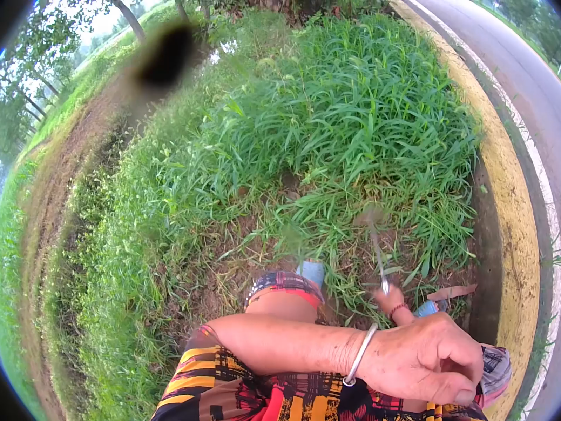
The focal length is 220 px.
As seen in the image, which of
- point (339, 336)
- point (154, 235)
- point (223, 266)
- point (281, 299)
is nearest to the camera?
point (339, 336)

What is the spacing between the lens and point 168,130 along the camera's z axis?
1555 millimetres

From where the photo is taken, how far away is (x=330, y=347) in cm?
15.9

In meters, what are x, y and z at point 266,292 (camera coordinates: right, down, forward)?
(-0.021, 0.117, 0.292)

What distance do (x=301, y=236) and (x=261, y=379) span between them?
53.3 centimetres

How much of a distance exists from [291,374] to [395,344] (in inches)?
5.84

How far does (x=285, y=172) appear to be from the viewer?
0.914 metres

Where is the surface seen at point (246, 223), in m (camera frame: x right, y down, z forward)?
(-0.142, 0.055, 0.897)

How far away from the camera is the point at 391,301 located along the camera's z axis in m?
0.466

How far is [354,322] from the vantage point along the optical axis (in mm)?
610

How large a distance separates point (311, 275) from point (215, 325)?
1.592 feet

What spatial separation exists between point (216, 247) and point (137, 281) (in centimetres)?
59.0

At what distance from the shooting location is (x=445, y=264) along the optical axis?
57.0 centimetres

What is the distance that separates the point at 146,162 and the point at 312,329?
1826 millimetres

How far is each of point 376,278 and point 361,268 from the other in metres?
0.064

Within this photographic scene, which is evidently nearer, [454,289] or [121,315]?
[454,289]

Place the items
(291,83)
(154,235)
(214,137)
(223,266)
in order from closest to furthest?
1. (291,83)
2. (214,137)
3. (223,266)
4. (154,235)

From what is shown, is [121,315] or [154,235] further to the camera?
[154,235]

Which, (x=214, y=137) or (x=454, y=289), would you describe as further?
(x=214, y=137)

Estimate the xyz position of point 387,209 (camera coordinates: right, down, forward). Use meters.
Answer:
(0.355, -0.005, 0.658)

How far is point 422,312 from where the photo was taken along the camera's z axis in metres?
0.511

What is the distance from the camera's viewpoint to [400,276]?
62.2 cm

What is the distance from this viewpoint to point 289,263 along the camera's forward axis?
0.749 meters
